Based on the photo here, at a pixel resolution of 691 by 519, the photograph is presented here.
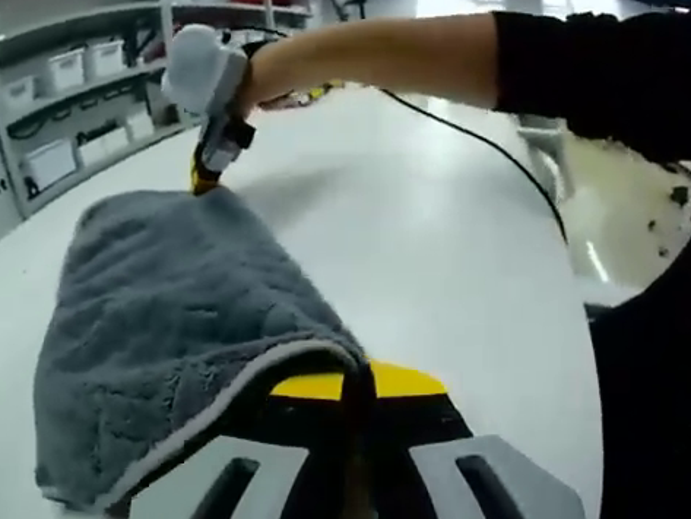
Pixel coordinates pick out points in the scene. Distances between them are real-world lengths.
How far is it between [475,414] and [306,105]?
109.6 centimetres

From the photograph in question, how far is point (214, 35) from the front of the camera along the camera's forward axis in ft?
0.655

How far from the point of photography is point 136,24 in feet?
5.673

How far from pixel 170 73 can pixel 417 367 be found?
0.300m

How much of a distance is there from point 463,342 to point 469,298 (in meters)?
0.032

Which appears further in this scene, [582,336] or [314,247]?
[314,247]

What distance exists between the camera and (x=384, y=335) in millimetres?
159

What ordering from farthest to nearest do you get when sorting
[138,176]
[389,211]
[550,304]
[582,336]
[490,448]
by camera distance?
[138,176], [389,211], [550,304], [582,336], [490,448]

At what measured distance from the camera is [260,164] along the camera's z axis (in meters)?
0.454

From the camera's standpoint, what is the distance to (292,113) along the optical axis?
2.956 feet

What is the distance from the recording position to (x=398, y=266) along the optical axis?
0.205m

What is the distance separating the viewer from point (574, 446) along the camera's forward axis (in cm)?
8.4

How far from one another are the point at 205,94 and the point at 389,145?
28.5cm

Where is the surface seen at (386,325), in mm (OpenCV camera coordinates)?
(22, 36, 165)

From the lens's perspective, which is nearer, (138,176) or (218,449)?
(218,449)

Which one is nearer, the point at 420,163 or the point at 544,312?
the point at 544,312

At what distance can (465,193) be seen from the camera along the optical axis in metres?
0.277

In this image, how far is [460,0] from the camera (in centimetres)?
381.2

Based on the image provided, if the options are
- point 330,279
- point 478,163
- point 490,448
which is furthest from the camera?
point 478,163

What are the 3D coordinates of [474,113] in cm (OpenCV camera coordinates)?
(28.5, -31.8, 59.4)

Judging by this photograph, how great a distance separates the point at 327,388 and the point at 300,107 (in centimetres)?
108.7

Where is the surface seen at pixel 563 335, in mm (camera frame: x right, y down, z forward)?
(113, 43, 131)
